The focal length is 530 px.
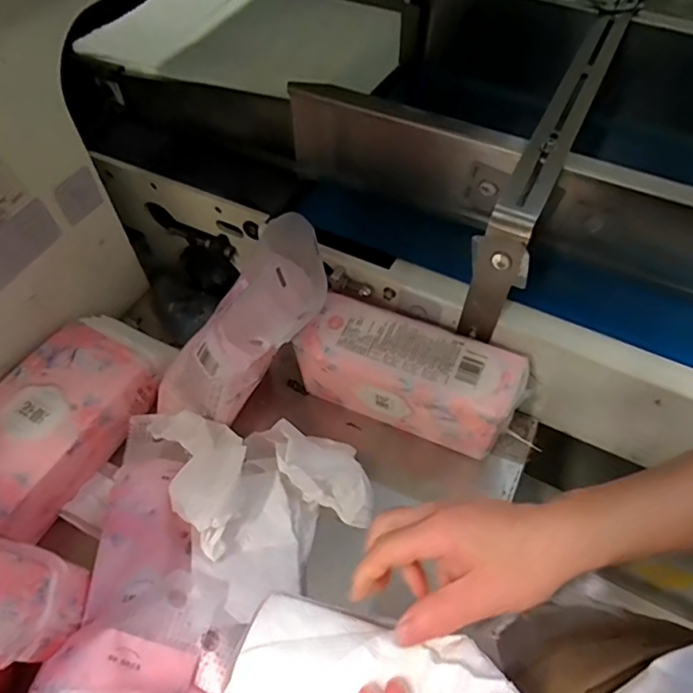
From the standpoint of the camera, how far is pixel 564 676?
338 mm

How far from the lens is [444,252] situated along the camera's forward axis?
2.355 ft

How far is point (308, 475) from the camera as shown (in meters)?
0.613

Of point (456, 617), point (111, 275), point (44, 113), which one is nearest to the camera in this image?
point (456, 617)

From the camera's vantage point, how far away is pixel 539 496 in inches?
35.66

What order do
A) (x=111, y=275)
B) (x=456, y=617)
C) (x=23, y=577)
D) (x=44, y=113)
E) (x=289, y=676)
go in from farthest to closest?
(x=111, y=275), (x=44, y=113), (x=23, y=577), (x=289, y=676), (x=456, y=617)

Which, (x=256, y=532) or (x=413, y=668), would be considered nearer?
(x=413, y=668)

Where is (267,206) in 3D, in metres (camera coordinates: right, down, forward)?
(-0.113, -0.199, 0.755)

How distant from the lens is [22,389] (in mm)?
627

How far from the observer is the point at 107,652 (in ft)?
1.548

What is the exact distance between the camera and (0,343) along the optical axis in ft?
2.045

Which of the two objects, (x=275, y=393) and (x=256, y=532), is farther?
(x=275, y=393)

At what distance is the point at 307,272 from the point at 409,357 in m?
0.166

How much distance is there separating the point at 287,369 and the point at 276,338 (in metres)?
0.243

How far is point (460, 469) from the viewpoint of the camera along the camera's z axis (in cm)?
69.1

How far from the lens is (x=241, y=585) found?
22.12 inches

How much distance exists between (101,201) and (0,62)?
0.627ft

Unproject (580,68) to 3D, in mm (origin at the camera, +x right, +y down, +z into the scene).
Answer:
(268, -318, 608)

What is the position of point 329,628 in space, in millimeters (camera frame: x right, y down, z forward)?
(-11, 183, 345)

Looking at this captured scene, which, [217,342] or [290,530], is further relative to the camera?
[290,530]

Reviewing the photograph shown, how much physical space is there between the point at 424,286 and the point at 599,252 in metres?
0.202

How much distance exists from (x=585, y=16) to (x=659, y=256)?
36.2cm

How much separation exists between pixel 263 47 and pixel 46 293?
439 millimetres
